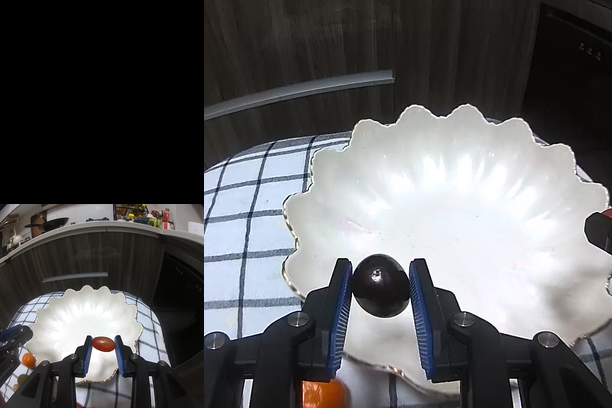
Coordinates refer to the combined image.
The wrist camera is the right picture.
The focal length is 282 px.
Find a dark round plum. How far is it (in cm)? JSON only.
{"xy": [381, 285], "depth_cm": 11.2}
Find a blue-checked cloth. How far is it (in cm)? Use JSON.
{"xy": [209, 232], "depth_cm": 27.5}
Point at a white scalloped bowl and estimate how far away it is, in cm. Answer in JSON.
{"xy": [456, 177], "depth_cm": 30.4}
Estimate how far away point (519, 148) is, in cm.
27.8
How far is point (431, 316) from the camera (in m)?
0.076
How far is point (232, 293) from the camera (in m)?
0.227
